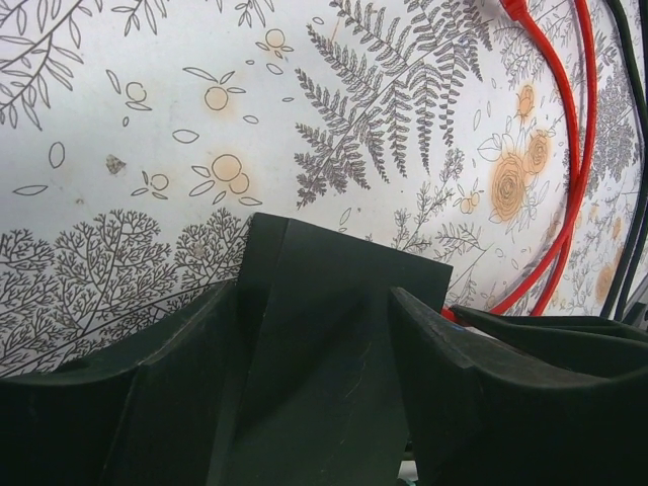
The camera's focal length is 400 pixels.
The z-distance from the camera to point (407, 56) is 7.4 inches.
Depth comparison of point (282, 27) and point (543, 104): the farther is point (543, 104).
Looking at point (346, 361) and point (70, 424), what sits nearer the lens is point (70, 424).
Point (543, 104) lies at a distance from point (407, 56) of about 5.4 inches.
